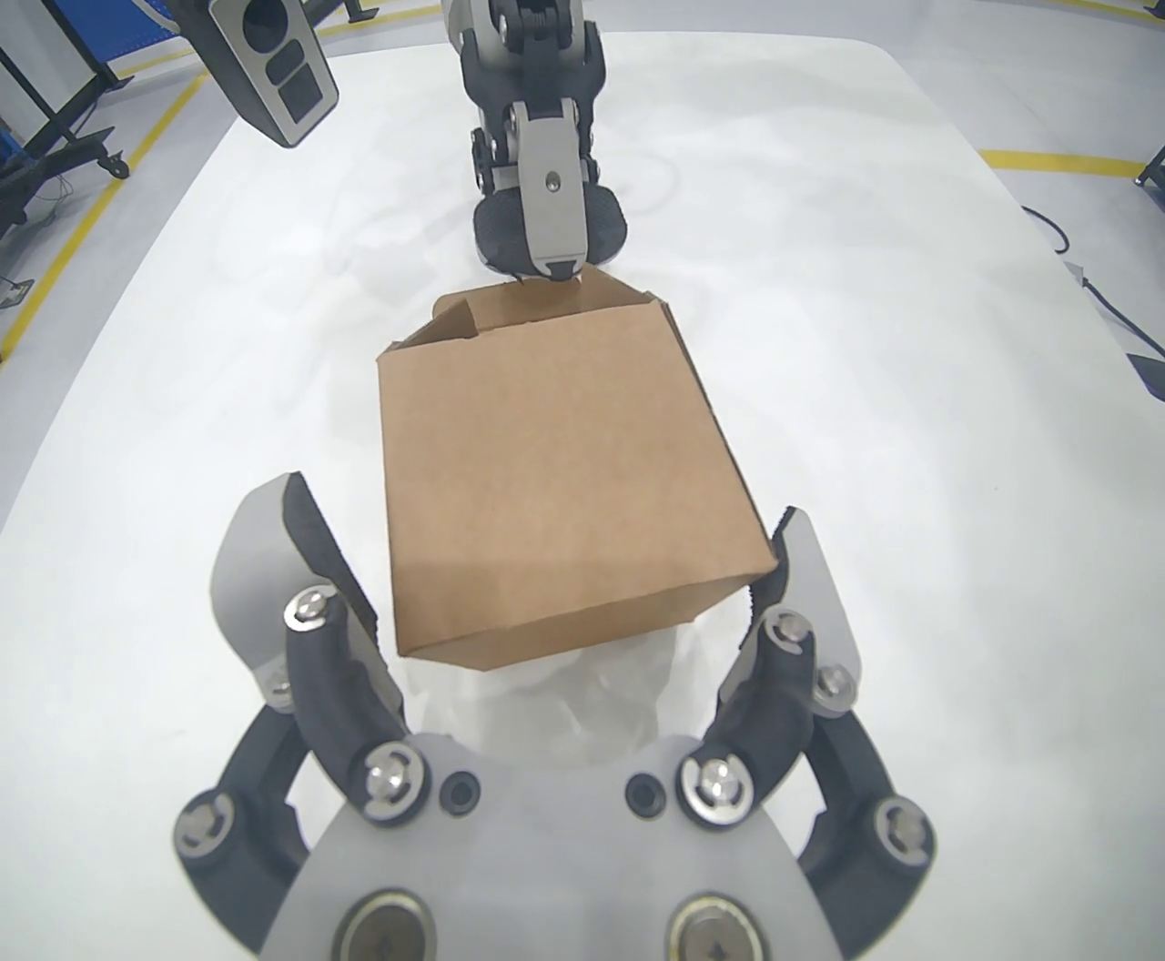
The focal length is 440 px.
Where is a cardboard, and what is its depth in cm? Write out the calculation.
Location: (568, 495)
Endpoints: (387, 501), (717, 424)
Span in the image = sqrt((717 - 387)^2 + (501 - 424)^2) = 339 px
Real span: about 7.9 cm
Depth = focal length * real span / span in the image = 440 * 7.9 / 339 = 10.3 cm
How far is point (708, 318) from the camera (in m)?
0.226
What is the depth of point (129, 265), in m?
1.320
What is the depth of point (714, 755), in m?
0.061
